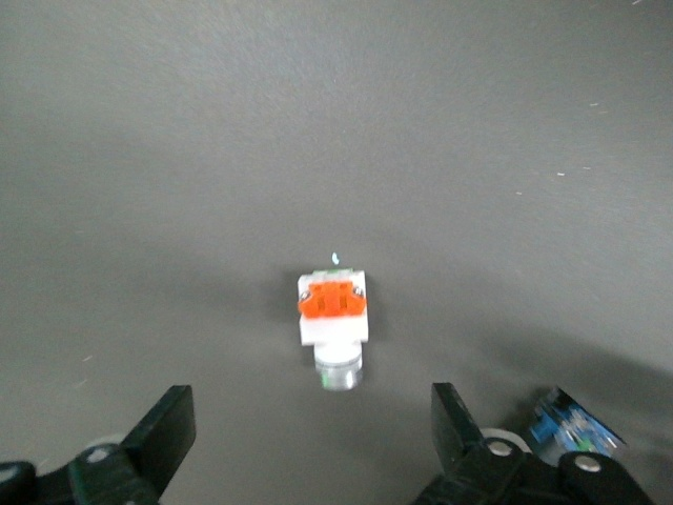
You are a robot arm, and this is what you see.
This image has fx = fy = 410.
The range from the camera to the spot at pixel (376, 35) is 21.6 centimeters.
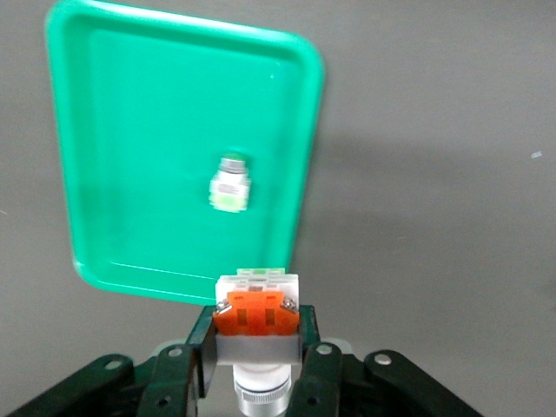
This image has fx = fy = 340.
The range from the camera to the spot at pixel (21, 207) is 42.3 centimeters.
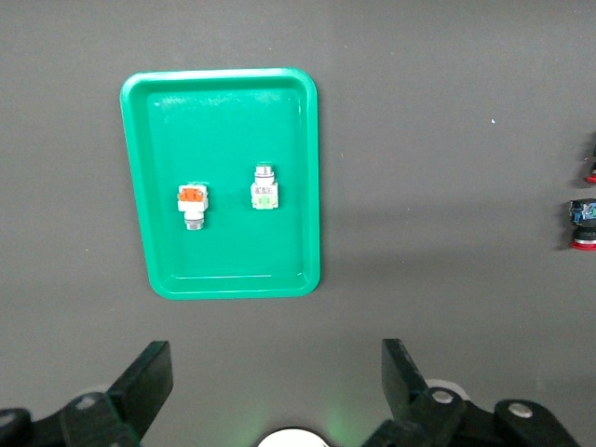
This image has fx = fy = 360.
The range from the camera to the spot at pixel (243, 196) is 54.6 centimeters.
